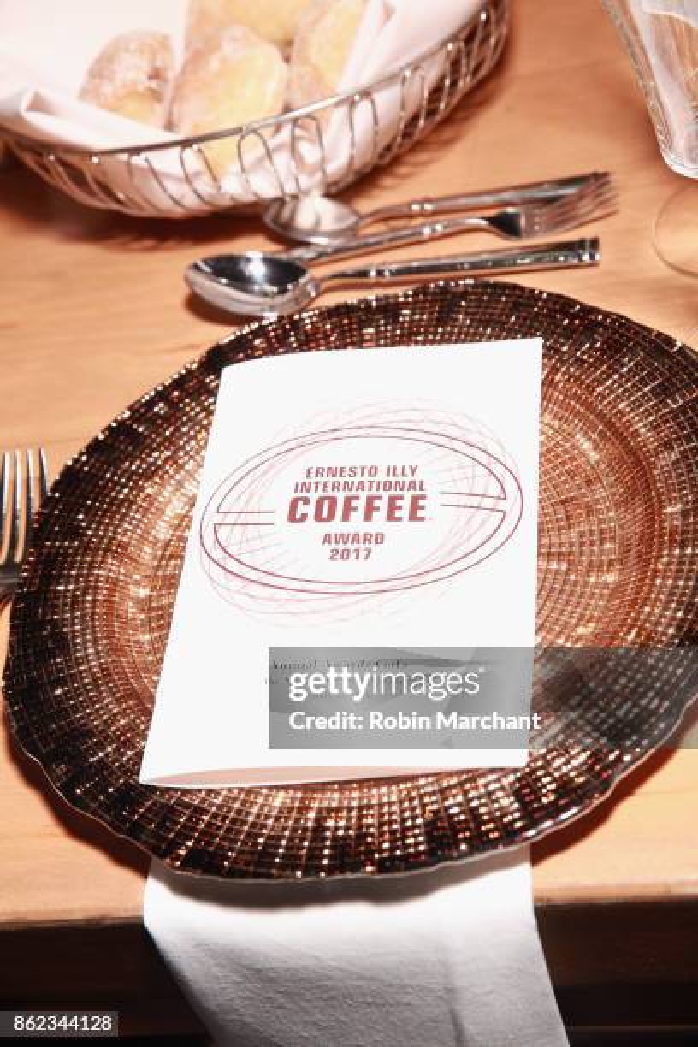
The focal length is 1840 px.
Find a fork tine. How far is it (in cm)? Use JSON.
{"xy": [16, 508], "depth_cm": 79.8}
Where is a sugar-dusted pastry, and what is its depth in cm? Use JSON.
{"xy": [228, 89], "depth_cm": 89.5}
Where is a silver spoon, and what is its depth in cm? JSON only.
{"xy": [301, 286], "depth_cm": 85.4}
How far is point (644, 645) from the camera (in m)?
0.647
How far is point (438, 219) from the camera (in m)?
0.889
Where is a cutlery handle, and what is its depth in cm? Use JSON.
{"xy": [478, 262], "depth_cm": 84.1}
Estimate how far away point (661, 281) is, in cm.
81.7
